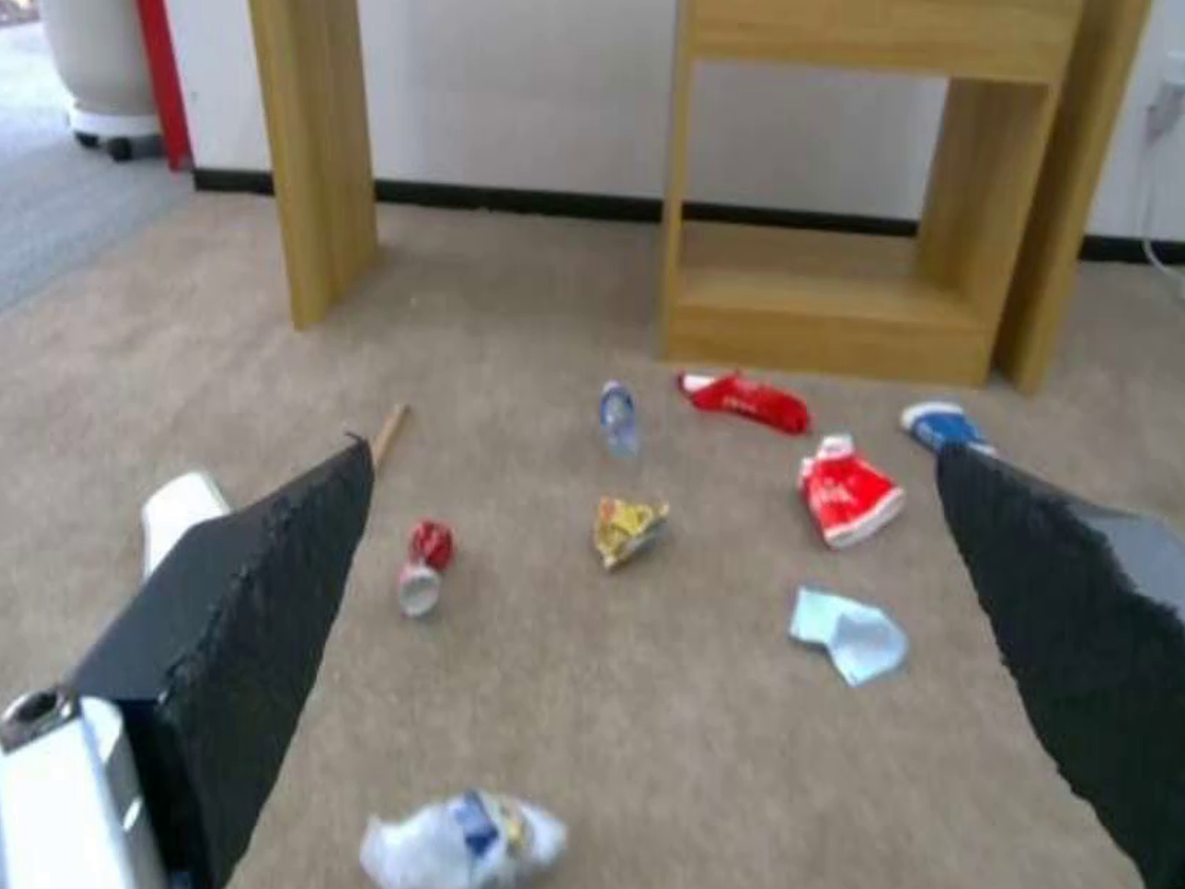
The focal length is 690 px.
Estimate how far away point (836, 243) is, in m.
1.466
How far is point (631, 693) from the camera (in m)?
0.722
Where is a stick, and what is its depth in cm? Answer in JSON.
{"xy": [393, 425], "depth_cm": 104.8}
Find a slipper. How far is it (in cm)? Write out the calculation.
Pixel: (731, 393)
Opposite edges: (677, 380), (809, 417)
Span in the image = sqrt((809 - 677)**2 + (417 - 380)**2) = 137 px
True span ~ 22.0 cm
Distance = focal length * true span / span in the image = 690 * 22.0 / 137 = 110.8 cm
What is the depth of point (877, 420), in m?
1.130
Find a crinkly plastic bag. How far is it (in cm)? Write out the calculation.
Pixel: (469, 848)
Opposite edges: (370, 876), (564, 826)
Span in the image = sqrt((564 - 370)**2 + (876 - 826)**2) = 200 px
True span ~ 15.5 cm
Distance = focal length * true span / span in the image = 690 * 15.5 / 200 = 53.5 cm
